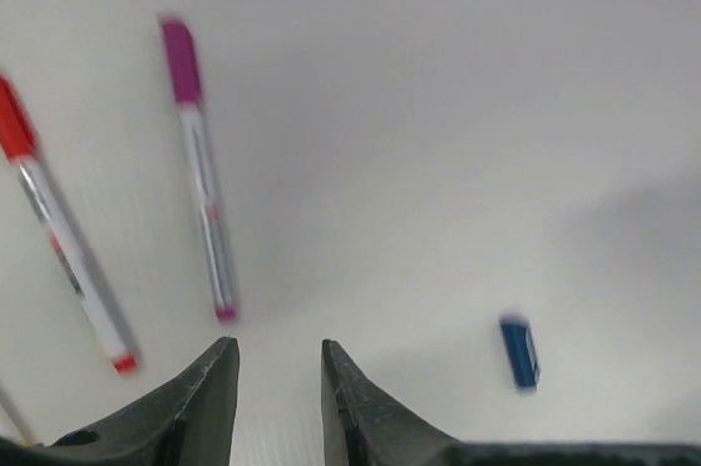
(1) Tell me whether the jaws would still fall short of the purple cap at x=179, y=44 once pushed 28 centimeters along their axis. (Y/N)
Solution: N.
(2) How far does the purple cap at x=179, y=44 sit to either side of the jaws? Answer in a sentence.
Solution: The TCP must translate sideways to align with the purple cap at x=179, y=44, by 5.8 centimeters left.
